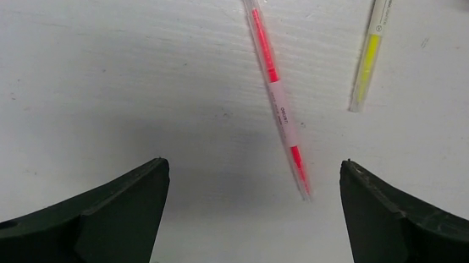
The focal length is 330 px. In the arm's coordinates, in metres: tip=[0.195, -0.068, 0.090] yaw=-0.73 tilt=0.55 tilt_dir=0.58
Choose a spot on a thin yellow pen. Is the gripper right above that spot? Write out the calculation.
Thin yellow pen: at (378, 29)
Where the gripper would land: (239, 112)
Error right in the image ≈ 0.089 m
Error up in the image ≈ 0.055 m
Image right, in the arm's axes = (cos(yaw), sin(yaw)) = (cos(-0.73), sin(-0.73)) = (0.745, -0.667)
Image up, in the arm's axes = (-sin(yaw), cos(yaw)) = (0.667, 0.745)
Move = error right * image right + error up * image up = 0.089 * (0.745, -0.667) + 0.055 * (0.667, 0.745) = (0.103, -0.018) m
New position = tip + move = (0.195, -0.068) + (0.103, -0.018) = (0.298, -0.086) m
Distance to move = sqrt(0.103^2 + (-0.018)^2) = 0.105 m
Lined up (within 0.02 m)? 0.105 >= 0.02, so no
